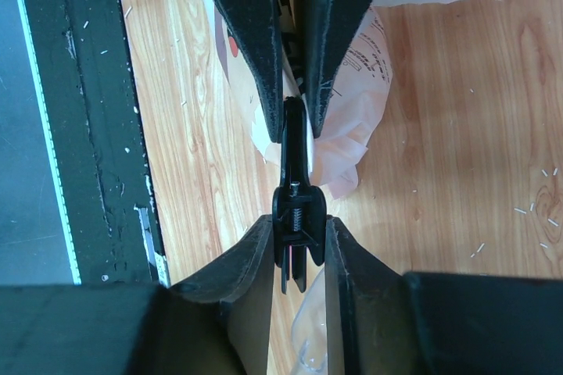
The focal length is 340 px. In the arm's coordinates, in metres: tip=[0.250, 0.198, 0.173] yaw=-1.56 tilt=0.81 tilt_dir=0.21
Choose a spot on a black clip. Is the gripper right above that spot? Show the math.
Black clip: pixel (299, 202)
Where the gripper would land: (284, 226)
Error right in the image ≈ 0.008 m
Error up in the image ≈ 0.012 m
Image right, in the arm's axes = (cos(yaw), sin(yaw)) = (cos(-1.56), sin(-1.56)) = (0.011, -1.000)
Image up, in the arm's axes = (-sin(yaw), cos(yaw)) = (1.000, 0.011)
Move = error right × image right + error up × image up = 0.008 × (0.011, -1.000) + 0.012 × (1.000, 0.011) = (0.012, -0.008) m
New position = tip + move = (0.250, 0.198) + (0.012, -0.008) = (0.262, 0.190) m
Length of the move = √(0.012² + (-0.008)²) = 0.014 m
Lined up (within 0.02 m)? 0.014 < 0.02, so yes
